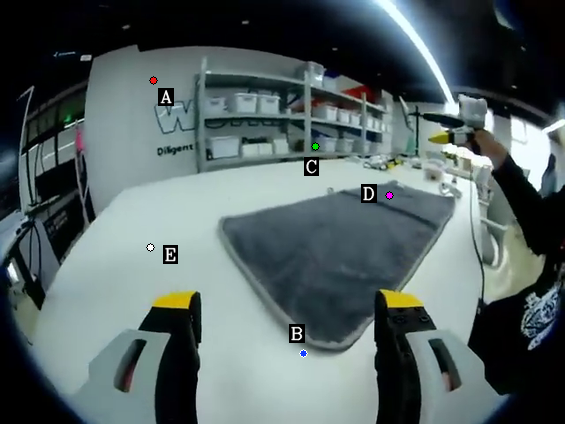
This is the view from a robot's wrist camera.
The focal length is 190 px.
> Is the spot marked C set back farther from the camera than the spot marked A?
Yes
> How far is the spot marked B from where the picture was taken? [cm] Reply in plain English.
Seen from the camera, the spot marked B lies at a depth of 12.5cm.
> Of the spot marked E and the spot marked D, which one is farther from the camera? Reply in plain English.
Between the spot marked D and the spot marked E, the greater distance from the camera belongs to the spot marked D.
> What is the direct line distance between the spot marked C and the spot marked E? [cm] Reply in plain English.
Measured point to point, the spot marked C and the spot marked E are 331.2cm apart.
